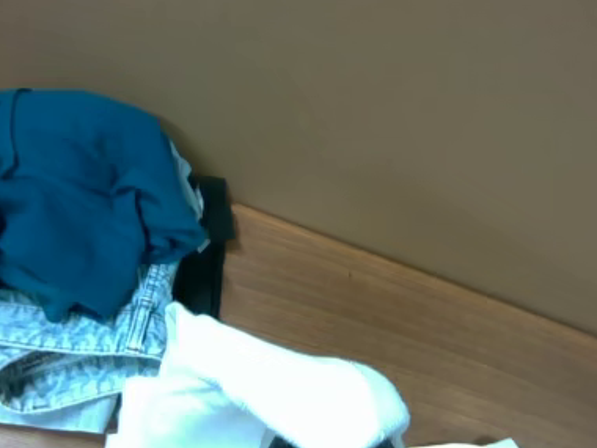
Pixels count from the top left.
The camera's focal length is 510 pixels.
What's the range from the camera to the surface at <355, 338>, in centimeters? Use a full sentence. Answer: Seen from the camera, the surface at <355, 338> lies at a depth of 56.4 cm.
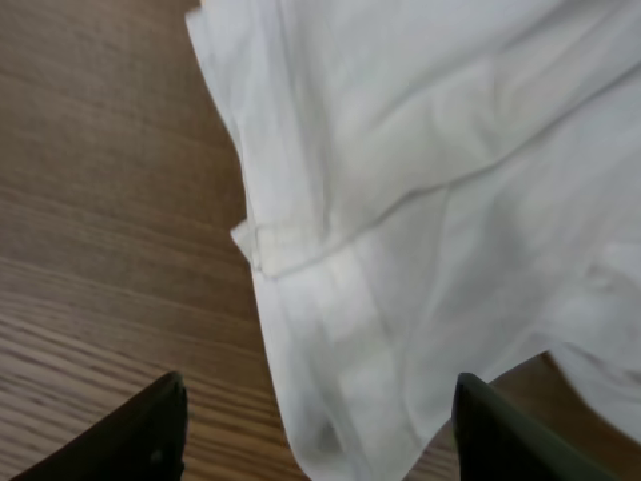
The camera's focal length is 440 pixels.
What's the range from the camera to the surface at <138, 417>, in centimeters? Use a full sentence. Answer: Seen from the camera, the surface at <138, 417> lies at a depth of 7.2 cm.
